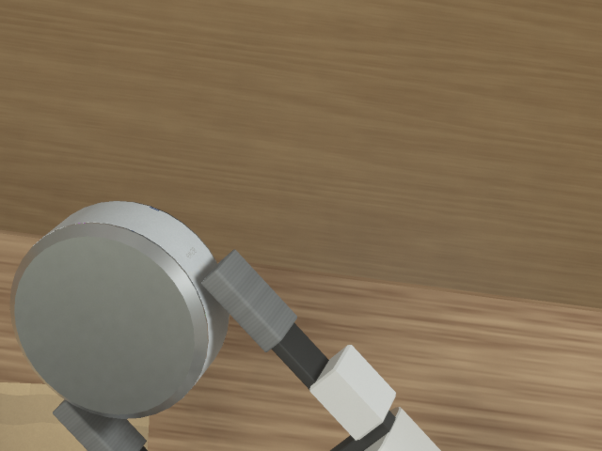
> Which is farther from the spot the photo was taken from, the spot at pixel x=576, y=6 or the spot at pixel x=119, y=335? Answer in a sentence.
Of the spot at pixel x=576, y=6 and the spot at pixel x=119, y=335, the one sitting further away is the spot at pixel x=576, y=6.
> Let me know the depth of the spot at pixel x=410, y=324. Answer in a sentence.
The spot at pixel x=410, y=324 has a depth from the camera of 0.72 m.
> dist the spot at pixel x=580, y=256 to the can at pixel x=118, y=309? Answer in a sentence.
The real-world distance between the spot at pixel x=580, y=256 and the can at pixel x=118, y=309 is approximately 1.14 m.
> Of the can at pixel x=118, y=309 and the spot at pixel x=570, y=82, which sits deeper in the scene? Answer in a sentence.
For the can at pixel x=118, y=309 versus the spot at pixel x=570, y=82, the deeper object is the spot at pixel x=570, y=82.
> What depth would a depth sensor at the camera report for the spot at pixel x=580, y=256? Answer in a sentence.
The scene depth at the spot at pixel x=580, y=256 is 1.66 m.
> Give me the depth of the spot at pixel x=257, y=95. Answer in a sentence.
Looking through the camera, the spot at pixel x=257, y=95 is about 1.67 m away.
